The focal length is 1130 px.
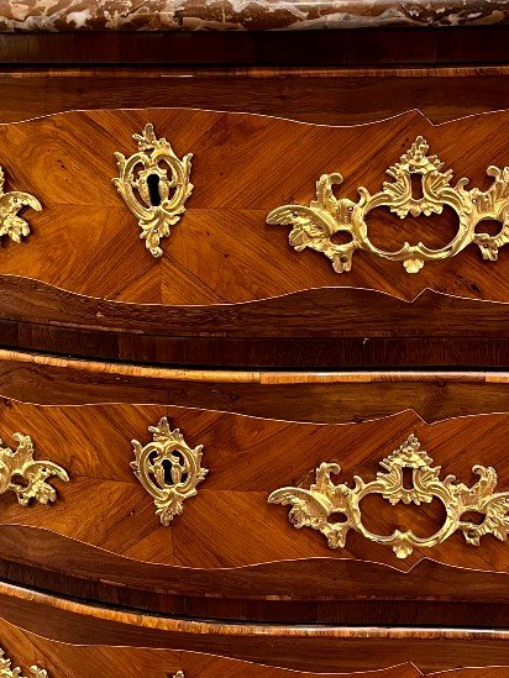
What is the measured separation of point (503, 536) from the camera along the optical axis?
95cm

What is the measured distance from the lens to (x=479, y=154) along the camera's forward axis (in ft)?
2.82

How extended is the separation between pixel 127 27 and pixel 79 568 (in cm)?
49

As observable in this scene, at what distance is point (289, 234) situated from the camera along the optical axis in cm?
90

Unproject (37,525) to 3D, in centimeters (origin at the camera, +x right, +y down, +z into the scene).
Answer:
(-20, 17, 105)

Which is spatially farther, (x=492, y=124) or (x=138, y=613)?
(x=138, y=613)

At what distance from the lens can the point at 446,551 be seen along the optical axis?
0.97 m

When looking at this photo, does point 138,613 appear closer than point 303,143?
No

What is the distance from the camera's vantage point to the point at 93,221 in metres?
0.94

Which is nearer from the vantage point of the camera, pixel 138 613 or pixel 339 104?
pixel 339 104

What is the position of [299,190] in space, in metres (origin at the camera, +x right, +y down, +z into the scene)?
(0.04, -0.12, 0.89)

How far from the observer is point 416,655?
3.29ft

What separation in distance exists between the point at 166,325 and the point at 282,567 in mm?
237

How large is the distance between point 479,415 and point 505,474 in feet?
0.18

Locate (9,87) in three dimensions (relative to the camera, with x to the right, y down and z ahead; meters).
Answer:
(-0.20, -0.21, 0.93)

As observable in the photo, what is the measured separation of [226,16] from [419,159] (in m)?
0.18

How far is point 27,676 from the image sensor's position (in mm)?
1114

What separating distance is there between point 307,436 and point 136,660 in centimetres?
28

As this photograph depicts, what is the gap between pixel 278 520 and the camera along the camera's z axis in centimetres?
98

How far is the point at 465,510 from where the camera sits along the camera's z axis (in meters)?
0.95

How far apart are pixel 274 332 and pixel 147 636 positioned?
32cm
